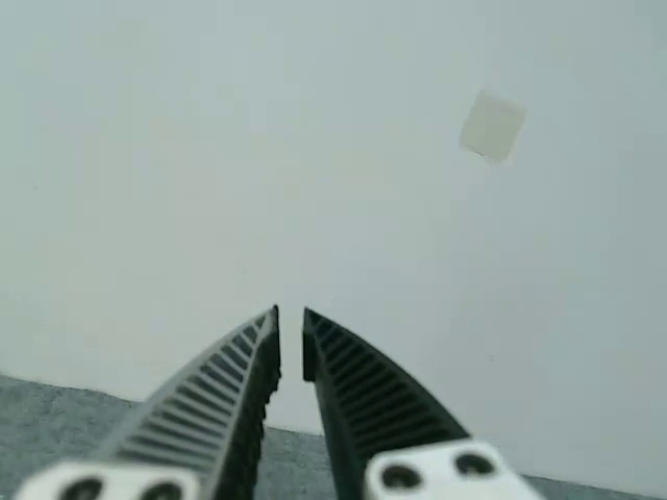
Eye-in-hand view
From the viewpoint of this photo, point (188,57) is 422mm away.
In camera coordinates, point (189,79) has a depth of 426mm.
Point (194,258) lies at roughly 471mm from the camera.
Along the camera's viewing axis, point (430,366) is 540mm out.
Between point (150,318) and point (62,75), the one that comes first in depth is point (62,75).
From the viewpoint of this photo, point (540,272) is 522mm away.
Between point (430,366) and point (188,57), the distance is 406mm.
